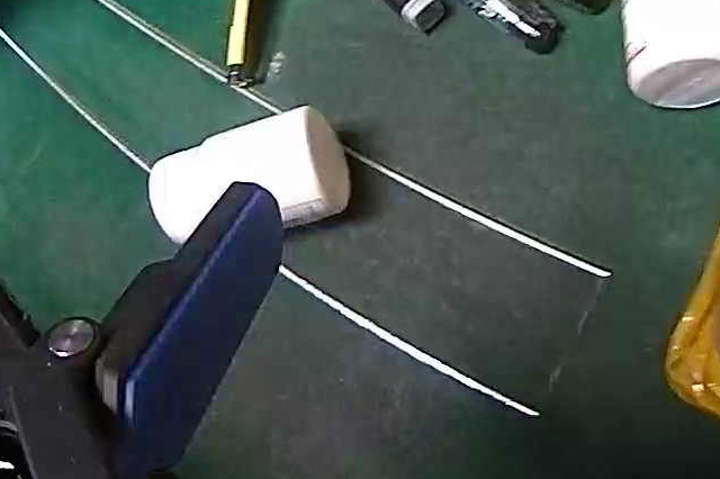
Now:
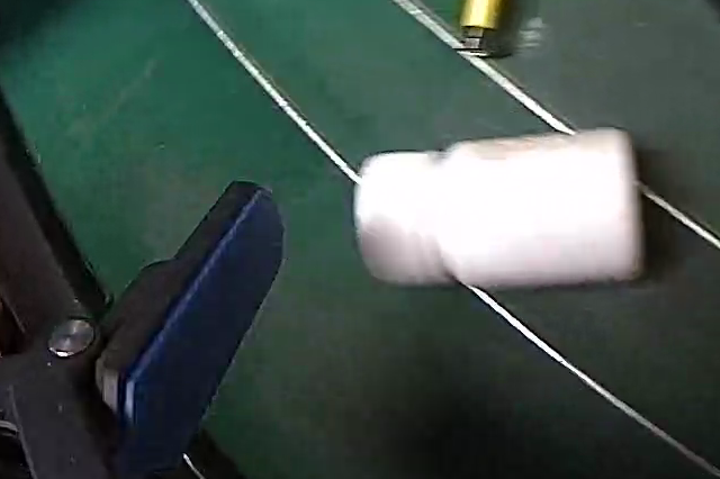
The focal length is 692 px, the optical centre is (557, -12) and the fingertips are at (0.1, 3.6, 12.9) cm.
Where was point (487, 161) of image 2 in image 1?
[221, 143]
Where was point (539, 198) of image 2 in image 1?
[254, 160]
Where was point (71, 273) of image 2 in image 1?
[1, 305]
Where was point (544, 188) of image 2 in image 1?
[257, 152]
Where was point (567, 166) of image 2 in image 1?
[271, 134]
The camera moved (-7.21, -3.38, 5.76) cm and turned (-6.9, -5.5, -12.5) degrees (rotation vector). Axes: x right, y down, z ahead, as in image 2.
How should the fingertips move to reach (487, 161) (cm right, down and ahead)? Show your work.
Same point in image 1: (221, 143)
Lens distortion: too large to triangulate
Depth ~ 14.0 cm
Right of the camera = (x - centre x) * depth / focal length = (487 - 557) * 14.0 / 692 = -1.4 cm
Down from the camera = (y - centre y) * depth / focal length = (161 - (-12)) * 14.0 / 692 = 3.5 cm
Offset = (right, down, depth) - fingertips = (-1.4, 3.5, 14.0) - (0.1, 3.6, 12.9) = (-1.5, -0.1, 1.1) cm
Would closing now pinch that exact spot? maybe
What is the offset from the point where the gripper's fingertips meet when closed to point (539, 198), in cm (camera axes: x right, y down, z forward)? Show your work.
Same point in image 1: (254, 160)
Lens distortion: too large to triangulate
Depth ~ 13.3 cm
Right of the camera ~ -0.4 cm
Down from the camera ~ 4.2 cm
Offset = (right, down, depth) - fingertips = (-0.4, 4.2, 13.3) - (0.1, 3.6, 12.9) = (-0.5, 0.6, 0.4) cm
Would closing now pinch that exact spot? yes
